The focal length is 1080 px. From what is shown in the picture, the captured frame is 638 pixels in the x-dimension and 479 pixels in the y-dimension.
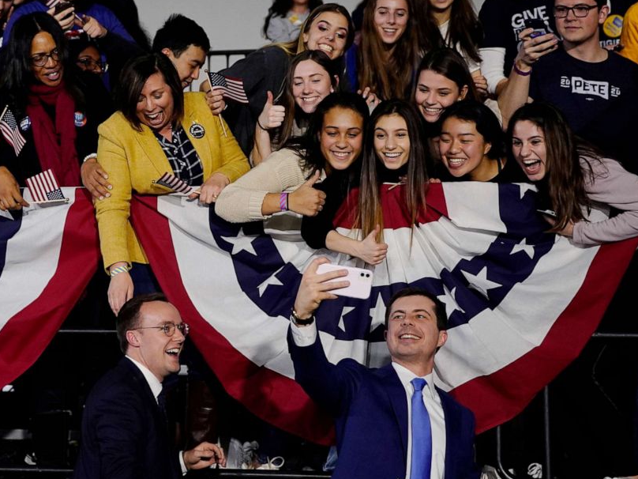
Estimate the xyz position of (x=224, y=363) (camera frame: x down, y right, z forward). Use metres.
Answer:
(0.58, -0.44, 5.06)

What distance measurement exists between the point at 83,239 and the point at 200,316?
67 centimetres

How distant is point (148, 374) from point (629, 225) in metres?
2.18

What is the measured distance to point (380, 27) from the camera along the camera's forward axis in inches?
230

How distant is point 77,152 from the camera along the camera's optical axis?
5498 millimetres

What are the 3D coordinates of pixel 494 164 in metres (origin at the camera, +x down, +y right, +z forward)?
(-0.36, 0.84, 5.19)

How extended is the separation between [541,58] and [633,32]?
106 cm

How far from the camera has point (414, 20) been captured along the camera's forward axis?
594cm

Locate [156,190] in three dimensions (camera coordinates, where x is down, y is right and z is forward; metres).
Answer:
(-0.23, -0.77, 5.17)

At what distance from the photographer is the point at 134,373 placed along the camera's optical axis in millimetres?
4206

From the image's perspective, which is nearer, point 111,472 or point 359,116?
point 111,472

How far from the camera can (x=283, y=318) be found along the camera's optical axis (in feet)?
16.6

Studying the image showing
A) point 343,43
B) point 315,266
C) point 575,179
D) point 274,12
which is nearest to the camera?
point 315,266

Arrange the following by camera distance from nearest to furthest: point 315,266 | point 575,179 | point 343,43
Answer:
point 315,266
point 575,179
point 343,43

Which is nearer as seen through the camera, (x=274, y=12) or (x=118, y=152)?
(x=118, y=152)

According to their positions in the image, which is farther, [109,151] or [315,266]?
[109,151]

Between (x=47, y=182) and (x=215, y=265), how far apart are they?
882 millimetres

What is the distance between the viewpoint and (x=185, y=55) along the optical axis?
5864 millimetres

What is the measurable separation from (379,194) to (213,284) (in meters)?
0.90

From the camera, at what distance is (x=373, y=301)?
195 inches

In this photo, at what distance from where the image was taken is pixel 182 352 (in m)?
5.26

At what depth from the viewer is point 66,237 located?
5153 millimetres

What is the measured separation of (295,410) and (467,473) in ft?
3.43
